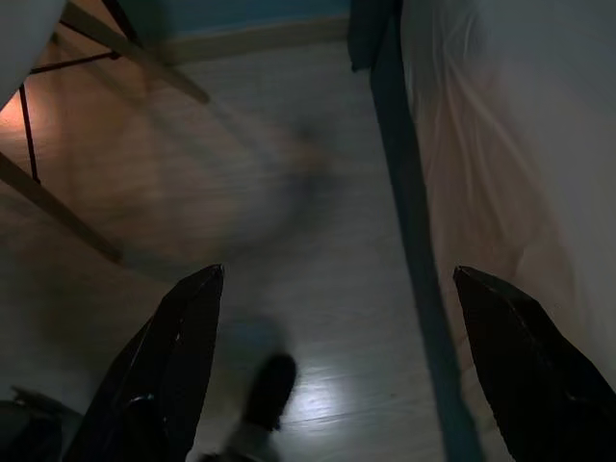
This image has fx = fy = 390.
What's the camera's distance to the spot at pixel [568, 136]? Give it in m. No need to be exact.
The camera is 0.32 m from the spot at pixel [568, 136].
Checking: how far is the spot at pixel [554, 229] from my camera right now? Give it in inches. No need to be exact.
It's 13 in away.
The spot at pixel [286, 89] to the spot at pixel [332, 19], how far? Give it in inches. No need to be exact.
Somewhere around 6 in.
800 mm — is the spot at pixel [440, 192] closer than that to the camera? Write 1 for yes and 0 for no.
1
